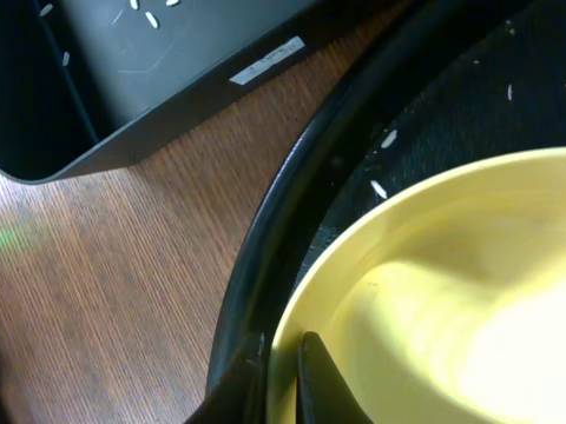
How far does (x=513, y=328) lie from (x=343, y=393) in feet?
0.248

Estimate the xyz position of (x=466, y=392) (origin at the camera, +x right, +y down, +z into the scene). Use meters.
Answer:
(0.056, 0.055, 0.117)

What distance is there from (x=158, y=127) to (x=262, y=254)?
51mm

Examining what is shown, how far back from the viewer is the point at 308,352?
7.9 centimetres

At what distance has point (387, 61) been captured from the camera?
4.15 inches

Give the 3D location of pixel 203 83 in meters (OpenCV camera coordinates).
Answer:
(-0.021, -0.034, 0.100)

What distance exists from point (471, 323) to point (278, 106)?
9.2 cm

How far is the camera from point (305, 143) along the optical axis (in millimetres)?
109

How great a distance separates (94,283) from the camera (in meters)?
0.163

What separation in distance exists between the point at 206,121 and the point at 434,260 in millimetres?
92

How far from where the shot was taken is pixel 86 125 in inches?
6.17

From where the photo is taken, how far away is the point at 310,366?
73 millimetres

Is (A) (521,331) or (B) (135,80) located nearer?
(A) (521,331)

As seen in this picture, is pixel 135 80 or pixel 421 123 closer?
pixel 421 123

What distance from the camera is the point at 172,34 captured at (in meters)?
0.143

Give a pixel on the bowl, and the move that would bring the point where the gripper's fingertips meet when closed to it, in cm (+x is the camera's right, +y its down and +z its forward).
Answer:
(467,293), offset (5.6, -1.1, 1.8)

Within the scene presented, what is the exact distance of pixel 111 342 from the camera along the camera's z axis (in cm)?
16.2

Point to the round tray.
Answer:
[307, 177]

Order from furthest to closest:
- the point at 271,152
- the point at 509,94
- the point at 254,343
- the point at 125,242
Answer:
the point at 125,242 → the point at 271,152 → the point at 509,94 → the point at 254,343
